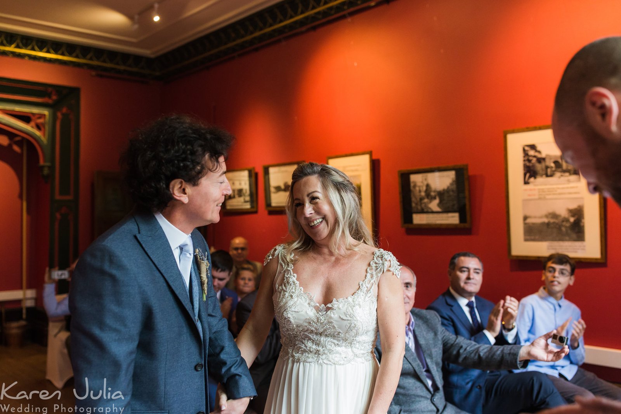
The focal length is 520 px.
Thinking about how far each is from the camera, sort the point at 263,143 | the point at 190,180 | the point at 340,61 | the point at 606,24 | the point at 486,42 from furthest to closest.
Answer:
the point at 263,143, the point at 340,61, the point at 486,42, the point at 606,24, the point at 190,180

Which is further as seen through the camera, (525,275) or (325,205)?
(525,275)

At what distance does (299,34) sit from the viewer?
6.29 meters

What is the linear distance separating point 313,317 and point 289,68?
4710 mm

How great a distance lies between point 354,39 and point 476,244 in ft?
8.42

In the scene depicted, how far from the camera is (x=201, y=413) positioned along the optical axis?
188 centimetres

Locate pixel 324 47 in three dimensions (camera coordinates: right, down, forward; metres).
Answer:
(0.16, -1.83, 5.96)

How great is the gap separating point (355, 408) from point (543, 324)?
2338 mm

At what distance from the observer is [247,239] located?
280 inches

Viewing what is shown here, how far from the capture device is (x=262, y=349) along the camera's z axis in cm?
354

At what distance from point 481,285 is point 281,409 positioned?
2.71 metres

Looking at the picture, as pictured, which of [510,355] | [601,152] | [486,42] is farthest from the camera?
[486,42]

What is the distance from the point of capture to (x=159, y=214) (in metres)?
1.86

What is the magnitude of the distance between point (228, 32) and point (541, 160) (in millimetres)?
4718

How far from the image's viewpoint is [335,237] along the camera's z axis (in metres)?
2.41

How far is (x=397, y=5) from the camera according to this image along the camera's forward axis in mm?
5148

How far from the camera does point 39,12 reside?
6.77 meters

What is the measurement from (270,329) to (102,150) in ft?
18.5

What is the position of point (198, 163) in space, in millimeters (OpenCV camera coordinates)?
(-390, -151, 1811)

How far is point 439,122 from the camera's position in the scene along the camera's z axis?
4848mm

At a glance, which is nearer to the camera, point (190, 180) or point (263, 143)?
point (190, 180)

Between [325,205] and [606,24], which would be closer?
[325,205]

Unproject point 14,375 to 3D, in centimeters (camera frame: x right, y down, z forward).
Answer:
(-359, 204, 627)
